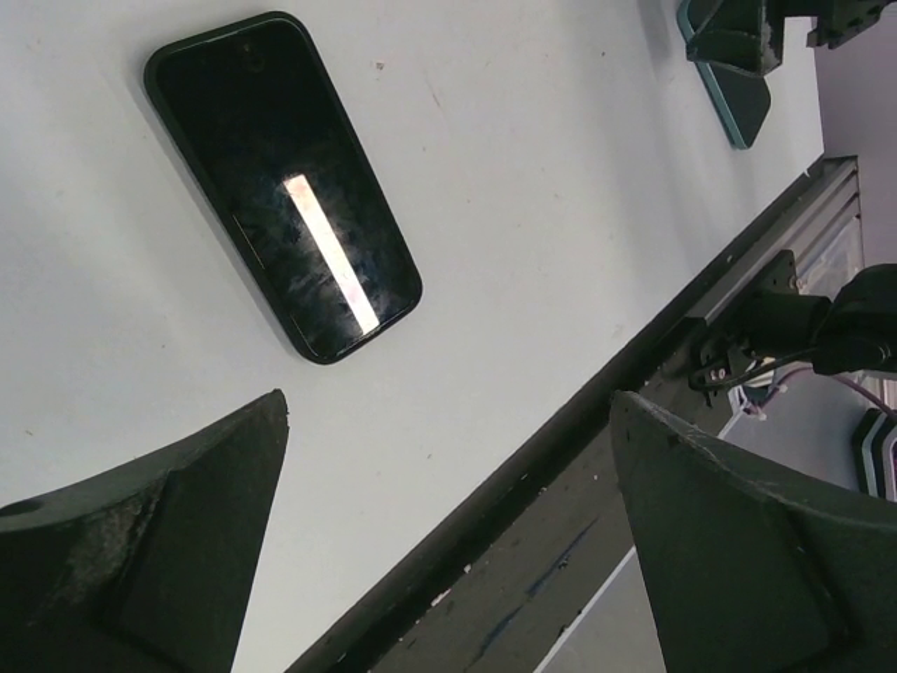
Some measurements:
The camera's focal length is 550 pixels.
**Question:** The gripper must shift which way to line up with the black phone case at 231,28, left or right?
**Answer:** Left

**Question:** Find the depth of the black phone case at 231,28. (in inches)
**Answer:** 8.9 inches

